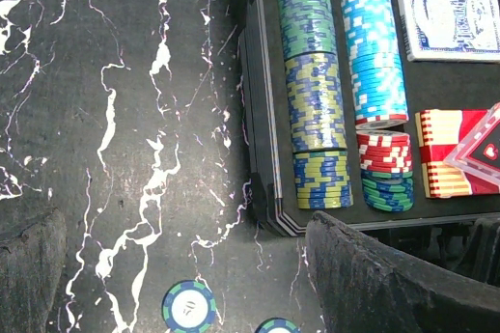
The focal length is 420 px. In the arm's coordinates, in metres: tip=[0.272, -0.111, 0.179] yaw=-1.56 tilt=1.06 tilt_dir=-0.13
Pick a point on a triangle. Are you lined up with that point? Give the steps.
Triangle: pixel (498, 143)
Spot straight below the gripper: (134, 231)
Error right in the picture ≈ 0.258 m
Error up in the picture ≈ 0.064 m
Picture right, in the arm's axes = (cos(yaw), sin(yaw)) = (cos(-1.56), sin(-1.56)) = (0.011, -1.000)
Picture up, in the arm's axes = (-sin(yaw), cos(yaw)) = (1.000, 0.011)
Move = error right × picture right + error up × picture up = 0.258 × (0.011, -1.000) + 0.064 × (1.000, 0.011) = (0.067, -0.257) m
Target = tip + move = (0.272, -0.111) + (0.067, -0.257) = (0.339, -0.368) m
Length of the move = √(0.067² + (-0.257)²) = 0.266 m
Lined up (within 0.02 m)? 0.266 ≥ 0.02, so no
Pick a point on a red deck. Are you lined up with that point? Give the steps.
Red deck: pixel (457, 152)
Spot straight below the gripper: (134, 231)
Error right in the picture ≈ 0.225 m
Error up in the picture ≈ 0.057 m
Picture right, in the arm's axes = (cos(yaw), sin(yaw)) = (cos(-1.56), sin(-1.56)) = (0.011, -1.000)
Picture up, in the arm's axes = (-sin(yaw), cos(yaw)) = (1.000, 0.011)
Move = error right × picture right + error up × picture up = 0.225 × (0.011, -1.000) + 0.057 × (1.000, 0.011) = (0.059, -0.224) m
Target = tip + move = (0.272, -0.111) + (0.059, -0.224) = (0.331, -0.335) m
Length of the move = √(0.059² + (-0.224)²) = 0.232 m
Lined up (within 0.02 m)? 0.232 ≥ 0.02, so no
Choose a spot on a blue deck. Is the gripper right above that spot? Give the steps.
Blue deck: pixel (451, 20)
Spot straight below the gripper: (134, 231)
Error right in the picture ≈ 0.234 m
Error up in the picture ≈ 0.162 m
Picture right, in the arm's axes = (cos(yaw), sin(yaw)) = (cos(-1.56), sin(-1.56)) = (0.011, -1.000)
Picture up, in the arm's axes = (-sin(yaw), cos(yaw)) = (1.000, 0.011)
Move = error right × picture right + error up × picture up = 0.234 × (0.011, -1.000) + 0.162 × (1.000, 0.011) = (0.165, -0.232) m
Target = tip + move = (0.272, -0.111) + (0.165, -0.232) = (0.437, -0.343) m
Length of the move = √(0.165² + (-0.232)²) = 0.285 m
Lined up (within 0.02 m)? 0.285 ≥ 0.02, so no
